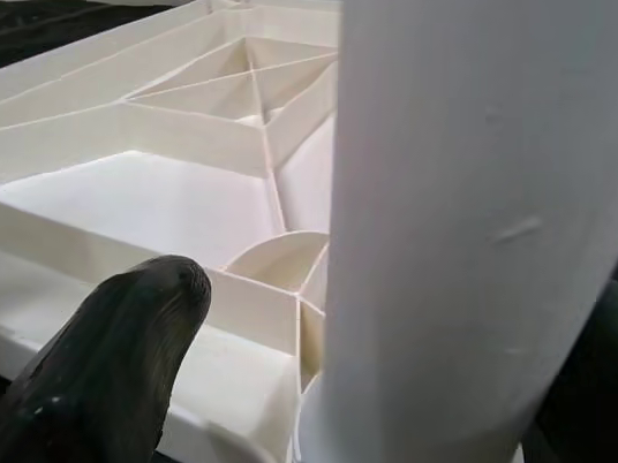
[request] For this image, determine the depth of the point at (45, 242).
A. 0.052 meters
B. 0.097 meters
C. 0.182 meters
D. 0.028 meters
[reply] C
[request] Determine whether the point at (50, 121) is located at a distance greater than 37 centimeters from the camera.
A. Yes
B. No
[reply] B
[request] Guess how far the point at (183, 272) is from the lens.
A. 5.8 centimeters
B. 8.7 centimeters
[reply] B
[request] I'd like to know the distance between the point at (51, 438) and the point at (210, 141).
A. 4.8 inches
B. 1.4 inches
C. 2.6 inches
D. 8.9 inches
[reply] D
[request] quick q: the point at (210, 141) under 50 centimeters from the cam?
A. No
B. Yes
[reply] B
